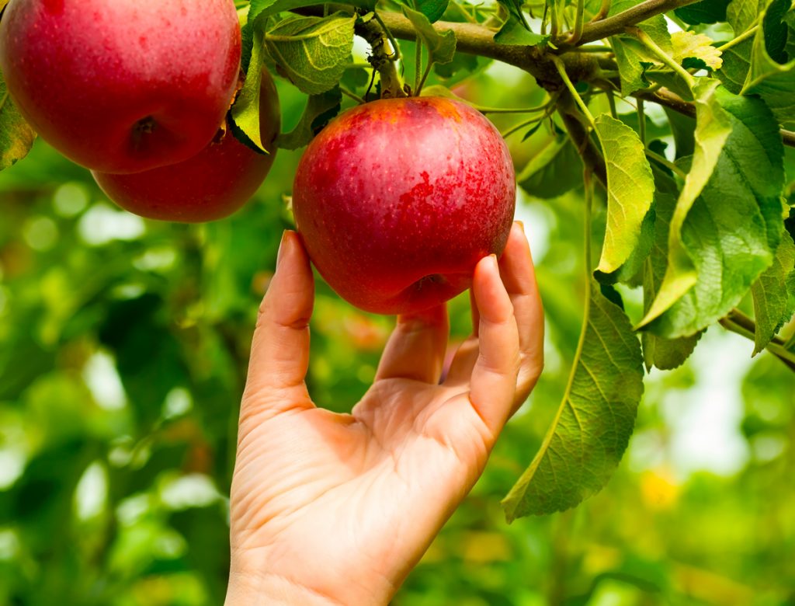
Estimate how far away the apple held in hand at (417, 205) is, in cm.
55.6
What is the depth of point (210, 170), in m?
0.58
